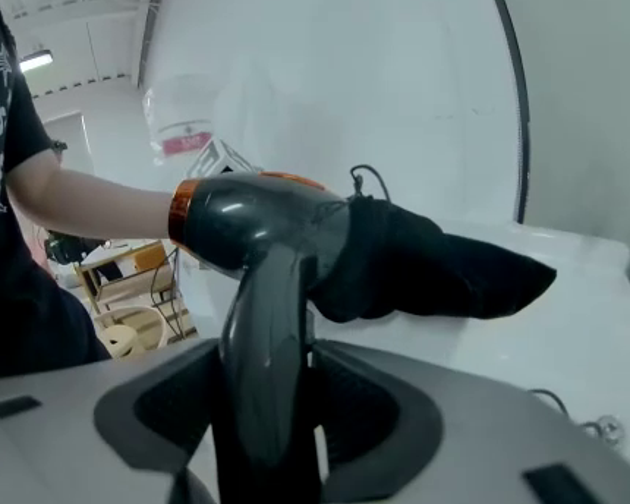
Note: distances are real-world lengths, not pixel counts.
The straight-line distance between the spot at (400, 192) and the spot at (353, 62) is 32.5 cm.
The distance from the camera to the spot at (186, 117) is 58.2 cm.
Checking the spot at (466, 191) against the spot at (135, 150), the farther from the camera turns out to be the spot at (135, 150).
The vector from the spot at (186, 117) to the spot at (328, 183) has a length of 53.3 cm.
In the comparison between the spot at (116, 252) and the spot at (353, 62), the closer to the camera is the spot at (353, 62).
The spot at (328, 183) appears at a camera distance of 63.1 cm.
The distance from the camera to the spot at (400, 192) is 49.8 cm.
